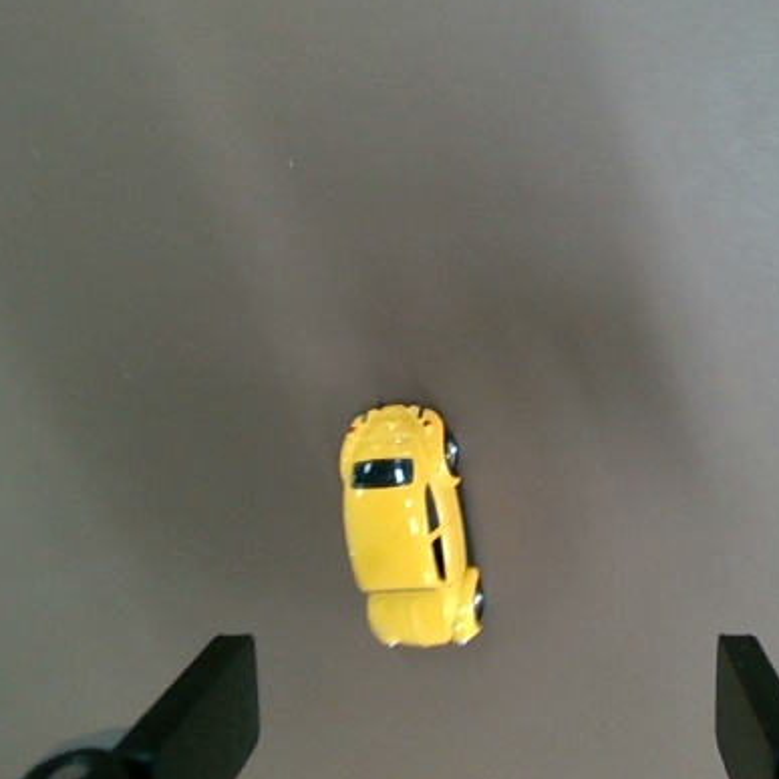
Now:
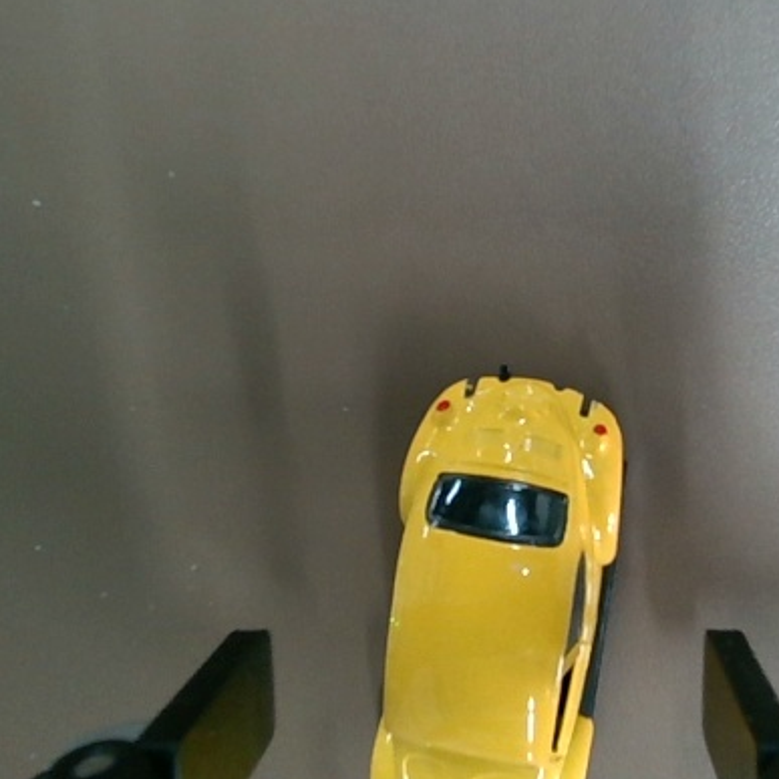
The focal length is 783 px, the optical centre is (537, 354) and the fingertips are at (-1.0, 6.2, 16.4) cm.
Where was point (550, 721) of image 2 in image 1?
[432, 564]
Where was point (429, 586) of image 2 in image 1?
[365, 522]
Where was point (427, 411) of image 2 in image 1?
[347, 432]
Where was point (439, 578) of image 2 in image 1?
[365, 513]
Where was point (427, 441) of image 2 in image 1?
[347, 449]
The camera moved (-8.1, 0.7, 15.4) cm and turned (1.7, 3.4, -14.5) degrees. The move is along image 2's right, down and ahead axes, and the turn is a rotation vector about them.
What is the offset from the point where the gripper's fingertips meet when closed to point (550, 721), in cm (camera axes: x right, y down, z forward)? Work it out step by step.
Same point in image 1: (432, 564)
Lens distortion: small
Without the rotation = (432, 564) rotated by (-1.7, -3.4, 14.5) degrees = (330, 552)
Shift in x = 330 - 550 = -220 px
Pixels from centre = 330 - 537 = -207 px
Depth = (focal length * move right - pixels from centre * move ahead) / shift = (783 * (-8.1) - (-207) * 15.4) / (-220) = (-6342.3 - (-3187.8)) / (-220) = -3154.5 / (-220) = 14.3 cm
Right of the camera = (x - centre x) * depth / focal length = (550 - 537) * 14.3 / 783 = 0.2 cm
Down from the camera = (y - centre y) * depth / focal length = (721 - 354) * 14.3 / 783 = 6.7 cm
Offset = (right, down, depth) - fingertips = (0.2, 6.7, 14.3) - (-1.0, 6.2, 16.4) = (1.2, 0.5, -2.1) cm
Is that point where the fingertips would close? yes
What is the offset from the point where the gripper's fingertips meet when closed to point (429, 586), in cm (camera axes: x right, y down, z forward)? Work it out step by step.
Same point in image 1: (365, 522)
Lens distortion: small
Without the rotation = (365, 522) rotated by (-1.7, -3.4, 14.5) degrees = (274, 494)
Shift in x = 274 - 429 = -155 px
Pixels from centre = 274 - 537 = -263 px
Depth = (focal length * move right - pixels from centre * move ahead) / shift = (783 * (-8.1) - (-263) * 15.4) / (-155) = (-6342.3 - (-4050.2)) / (-155) = -2292.1 / (-155) = 14.8 cm
Right of the camera = (x - centre x) * depth / focal length = (429 - 537) * 14.8 / 783 = -2.0 cm
Down from the camera = (y - centre y) * depth / focal length = (586 - 354) * 14.8 / 783 = 4.4 cm
Offset = (right, down, depth) - fingertips = (-2.0, 4.4, 14.8) - (-1.0, 6.2, 16.4) = (-1.0, -1.8, -1.6) cm
Is that point where the fingertips would close? no
